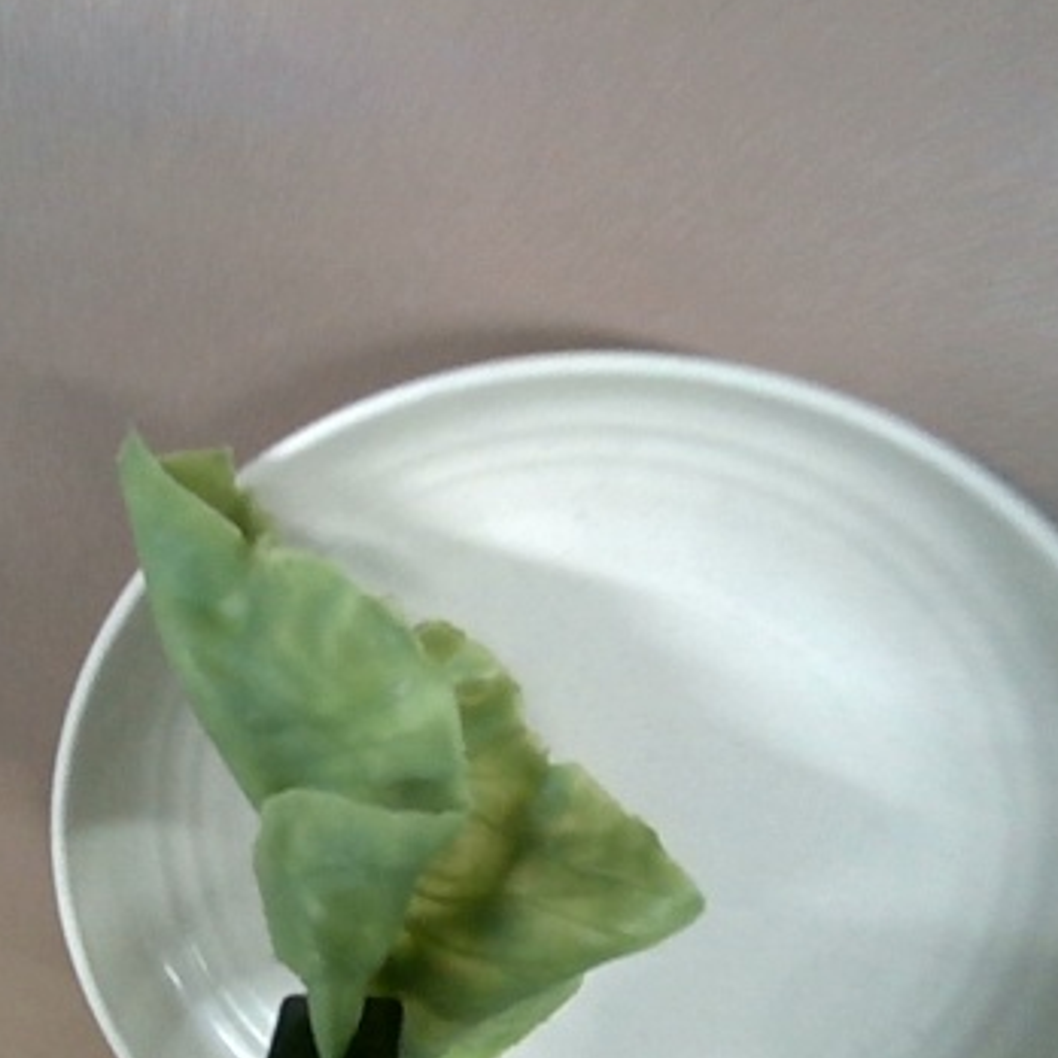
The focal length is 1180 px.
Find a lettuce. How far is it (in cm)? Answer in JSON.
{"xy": [448, 871], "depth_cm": 16.1}
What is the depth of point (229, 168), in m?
0.194
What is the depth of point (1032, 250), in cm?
17.9
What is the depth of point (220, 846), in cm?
23.0
